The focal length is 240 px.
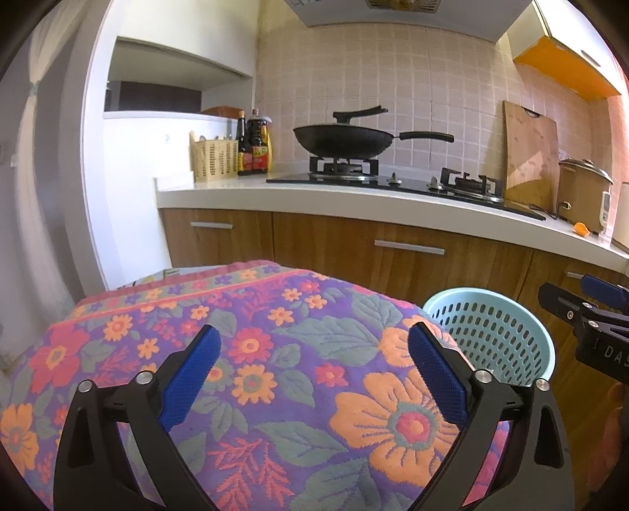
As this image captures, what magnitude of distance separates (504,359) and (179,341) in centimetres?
57.8

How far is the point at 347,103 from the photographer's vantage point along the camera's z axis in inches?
33.74

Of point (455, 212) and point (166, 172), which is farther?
point (166, 172)

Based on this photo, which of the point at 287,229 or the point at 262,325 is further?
the point at 287,229

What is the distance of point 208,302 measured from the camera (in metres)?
0.29

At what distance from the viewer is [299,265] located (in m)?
0.55

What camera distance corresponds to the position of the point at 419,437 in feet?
0.43

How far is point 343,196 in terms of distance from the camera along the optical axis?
444 millimetres

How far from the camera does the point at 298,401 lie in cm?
16.9

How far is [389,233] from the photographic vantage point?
17.98 inches

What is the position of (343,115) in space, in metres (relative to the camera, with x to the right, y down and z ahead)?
(0.088, -0.449, 0.653)

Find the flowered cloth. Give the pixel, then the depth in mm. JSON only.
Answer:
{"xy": [256, 353], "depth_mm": 216}

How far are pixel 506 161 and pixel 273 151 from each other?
3.406 feet

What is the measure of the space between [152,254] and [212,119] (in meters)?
0.54

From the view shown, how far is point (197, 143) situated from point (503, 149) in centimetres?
118.5

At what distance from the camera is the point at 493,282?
0.42 meters

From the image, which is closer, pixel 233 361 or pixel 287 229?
pixel 233 361

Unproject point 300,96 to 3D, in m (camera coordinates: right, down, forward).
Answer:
(-0.066, -0.728, 0.897)
